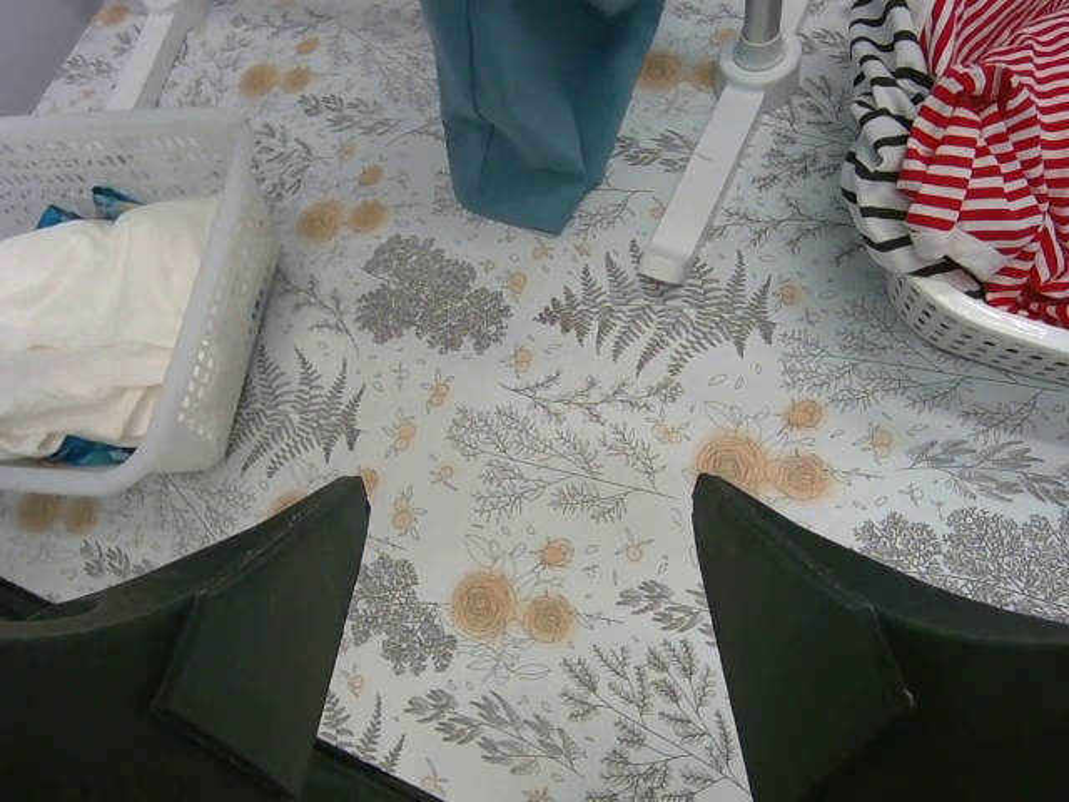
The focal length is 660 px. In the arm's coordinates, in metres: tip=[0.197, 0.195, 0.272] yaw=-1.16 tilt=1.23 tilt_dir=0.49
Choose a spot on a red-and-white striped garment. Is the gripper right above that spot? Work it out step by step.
Red-and-white striped garment: at (986, 167)
Spot straight below the gripper: (632, 588)
Offset right in the picture ≈ 0.177 m
Offset up in the picture ≈ 0.167 m
Picture right, in the arm's axes = (cos(yaw), sin(yaw)) = (cos(-1.16), sin(-1.16)) = (0.399, -0.917)
Picture up, in the arm's axes = (-sin(yaw), cos(yaw)) = (0.917, 0.399)
Move = offset right × picture right + offset up × picture up = 0.177 × (0.399, -0.917) + 0.167 × (0.917, 0.399) = (0.224, -0.096) m
Target = tip + move = (0.197, 0.195) + (0.224, -0.096) = (0.421, 0.099) m
Distance to move = √(0.224² + (-0.096)²) = 0.244 m
Lined up (within 0.02 m)? 0.244 ≥ 0.02, so no
